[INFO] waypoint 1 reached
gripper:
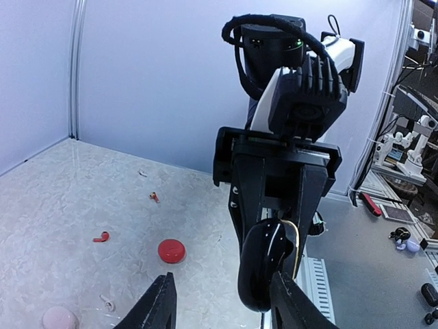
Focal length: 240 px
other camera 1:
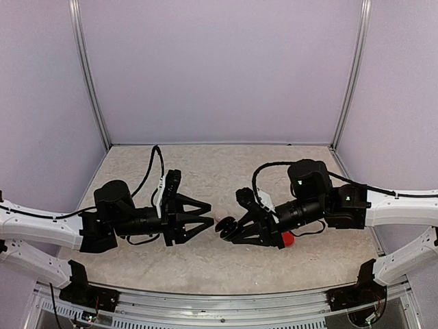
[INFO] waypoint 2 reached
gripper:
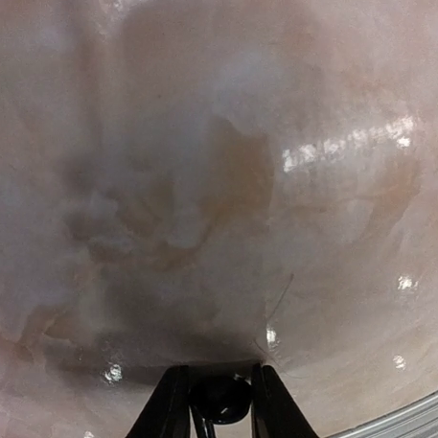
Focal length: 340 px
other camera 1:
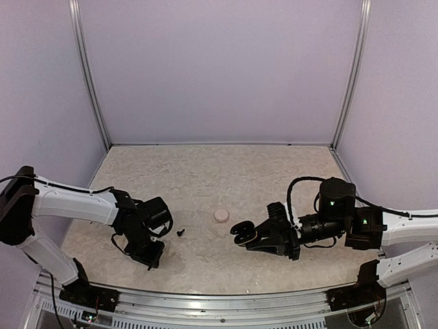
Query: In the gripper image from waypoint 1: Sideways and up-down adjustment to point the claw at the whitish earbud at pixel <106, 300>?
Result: Needs 17.1 centimeters left and 22.6 centimeters down to point at the whitish earbud at pixel <106, 300>.
